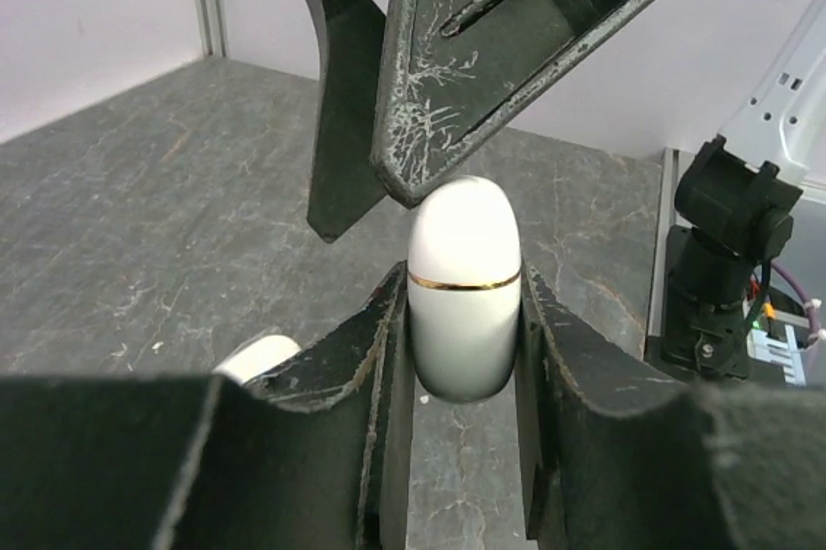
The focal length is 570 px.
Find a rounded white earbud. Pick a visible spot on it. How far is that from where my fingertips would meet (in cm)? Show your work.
Where the fingertips would meet: at (469, 275), depth ≈ 14.9 cm
Rounded white earbud: at (464, 256), depth ≈ 10.8 cm
Forward = object depth − fingertip depth = 10.8 − 14.9 = -4.1 cm
Right of the fingertips ≈ 0.0 cm
Down from the fingertips ≈ -0.9 cm
Straight-line distance = √(forward² + right² + down²) = √((-4.1)² + 0.0² + (-0.9)²) = 4.2 cm
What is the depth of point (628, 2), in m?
0.128
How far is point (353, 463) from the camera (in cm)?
6.2
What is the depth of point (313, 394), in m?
0.070
